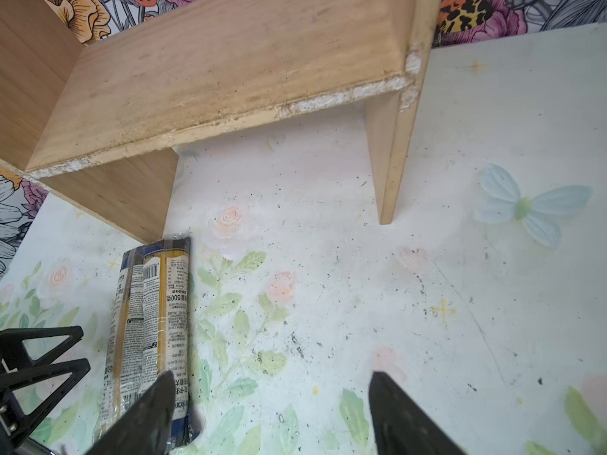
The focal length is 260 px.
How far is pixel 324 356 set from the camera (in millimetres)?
314

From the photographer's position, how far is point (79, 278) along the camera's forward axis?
439 mm

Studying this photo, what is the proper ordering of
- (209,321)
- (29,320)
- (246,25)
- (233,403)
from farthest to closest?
(29,320)
(209,321)
(233,403)
(246,25)

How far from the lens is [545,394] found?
270 millimetres

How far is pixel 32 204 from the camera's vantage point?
580 mm

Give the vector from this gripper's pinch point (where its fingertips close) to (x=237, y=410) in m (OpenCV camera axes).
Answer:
(-0.071, 0.163, 0.214)

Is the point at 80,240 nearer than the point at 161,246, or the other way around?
the point at 161,246

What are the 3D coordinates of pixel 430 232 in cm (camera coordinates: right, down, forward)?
(16.1, 0.8, 35.4)

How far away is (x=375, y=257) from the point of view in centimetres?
35.4

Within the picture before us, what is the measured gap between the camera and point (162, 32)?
0.288 m

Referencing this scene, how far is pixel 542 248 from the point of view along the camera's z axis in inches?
12.83

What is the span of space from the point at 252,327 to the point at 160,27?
0.370 m

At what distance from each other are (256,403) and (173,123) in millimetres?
311

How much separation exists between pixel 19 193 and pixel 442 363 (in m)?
0.922

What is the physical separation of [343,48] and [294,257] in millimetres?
244

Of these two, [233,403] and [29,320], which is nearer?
[233,403]

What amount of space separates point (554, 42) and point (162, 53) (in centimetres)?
54.6

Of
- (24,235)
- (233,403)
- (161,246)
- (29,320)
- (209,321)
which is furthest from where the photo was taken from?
(24,235)

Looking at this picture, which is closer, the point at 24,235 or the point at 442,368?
the point at 442,368

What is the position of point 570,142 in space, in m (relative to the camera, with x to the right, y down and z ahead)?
(0.331, -0.099, 0.372)

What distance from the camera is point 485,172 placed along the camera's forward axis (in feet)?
1.230

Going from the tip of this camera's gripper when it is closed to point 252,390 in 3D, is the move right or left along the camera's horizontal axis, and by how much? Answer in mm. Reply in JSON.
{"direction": "left", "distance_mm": 54}

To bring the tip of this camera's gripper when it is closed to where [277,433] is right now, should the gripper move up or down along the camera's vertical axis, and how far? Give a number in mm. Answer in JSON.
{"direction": "down", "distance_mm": 173}

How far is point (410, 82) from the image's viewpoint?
185 mm

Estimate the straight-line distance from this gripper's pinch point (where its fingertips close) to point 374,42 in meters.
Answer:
0.220

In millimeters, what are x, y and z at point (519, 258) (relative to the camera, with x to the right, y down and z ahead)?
(244, 35, 325)

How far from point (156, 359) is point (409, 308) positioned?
0.329 metres
